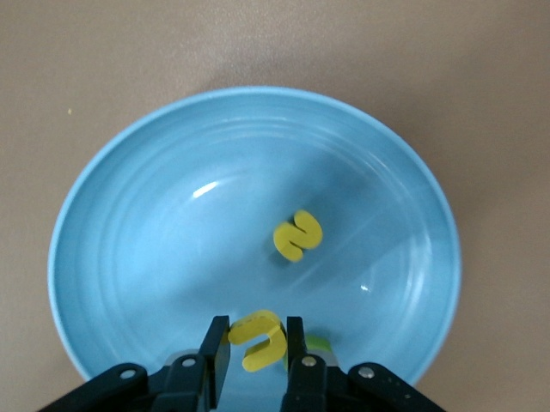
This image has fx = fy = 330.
Query: Camera distance of the blue plate at pixel x=129, y=257, in cm? No need to be exact.
Result: Approx. 17 cm.
Query: Is it point x=250, y=126 or point x=137, y=296 that's farther from the camera?
Result: Point x=137, y=296.
Query: Need depth of point x=303, y=286 from the camera. In cm, please. No need to be exact.
Result: Approx. 18 cm.
